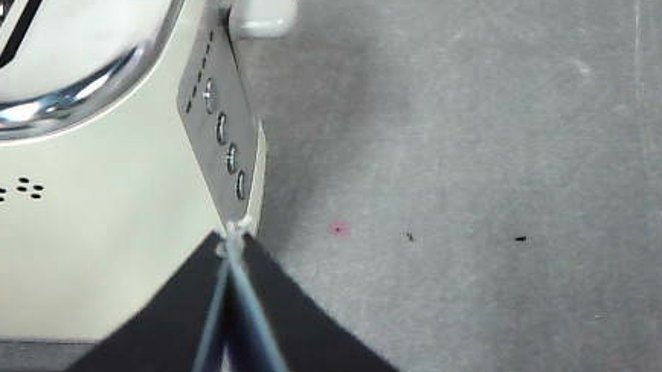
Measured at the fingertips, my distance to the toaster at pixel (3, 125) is 11.0 cm.
